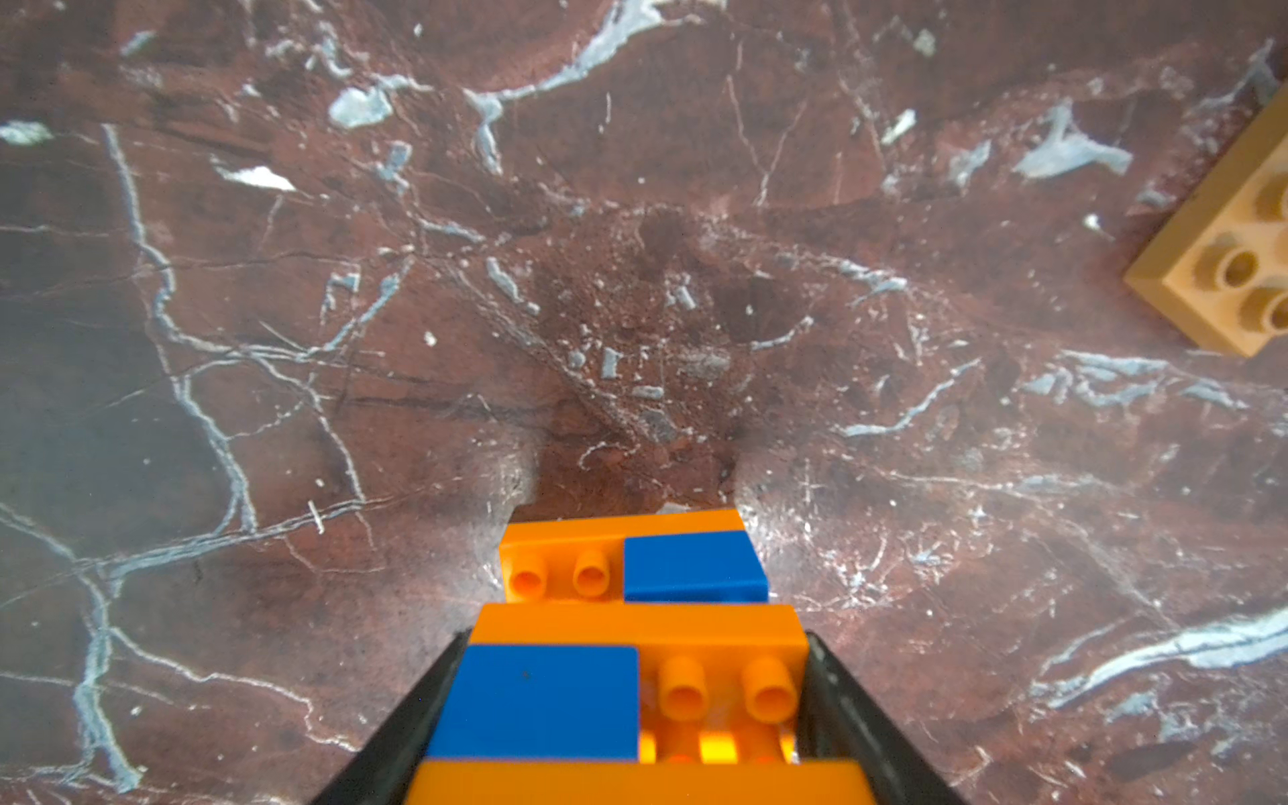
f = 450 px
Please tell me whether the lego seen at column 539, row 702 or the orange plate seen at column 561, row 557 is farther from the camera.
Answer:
the orange plate
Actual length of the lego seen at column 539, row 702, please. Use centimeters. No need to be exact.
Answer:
3 cm
